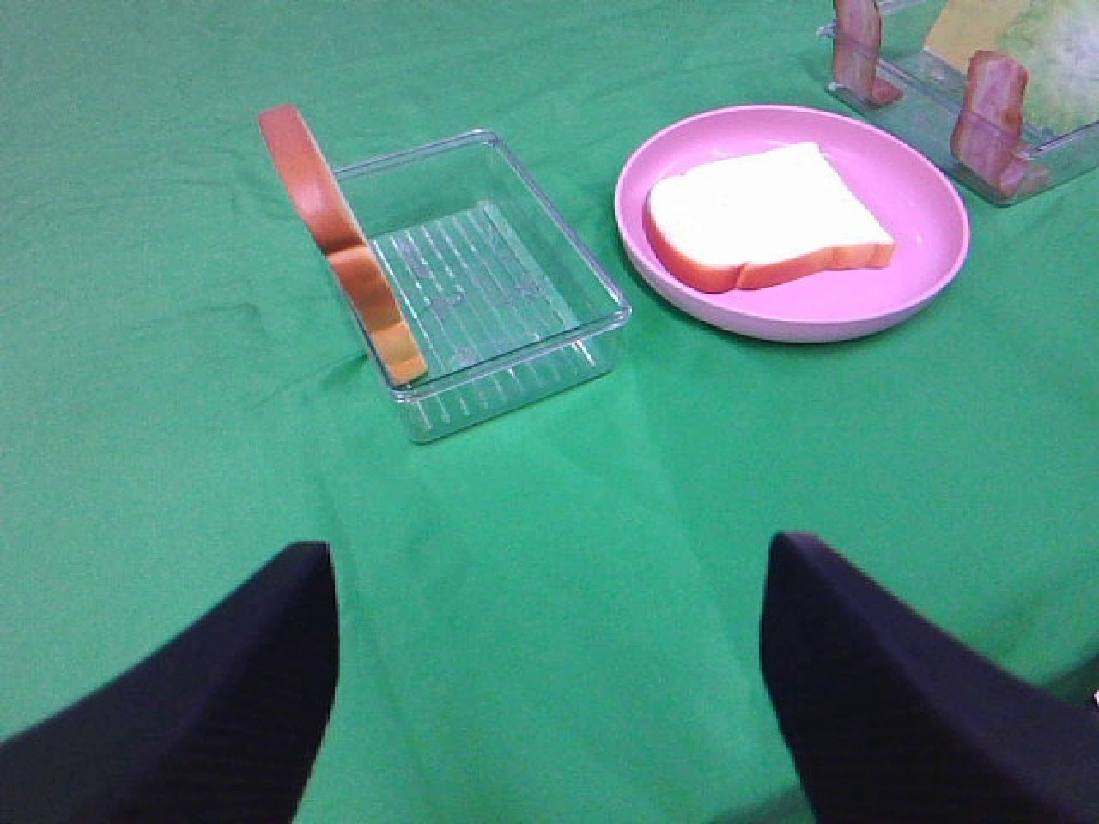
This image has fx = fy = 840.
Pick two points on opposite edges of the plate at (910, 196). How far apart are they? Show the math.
True size ≈ 20.6 cm
Opposite edges: (615, 206), (969, 241)
Size in pixels = √((969 − 615)² + (241 − 206)²) = 356 px
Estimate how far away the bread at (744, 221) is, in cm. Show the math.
True size ≈ 13.4 cm
Opposite edges: (648, 238), (859, 201)
Size in pixels = √((859 − 648)² + (238 − 201)²) = 214 px
Distance = focal length × true size ÷ size in pixels = 840 × 13.4 ÷ 214 = 52.6 cm
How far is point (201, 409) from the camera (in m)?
0.464
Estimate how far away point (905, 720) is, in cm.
8.0
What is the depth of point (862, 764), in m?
0.090
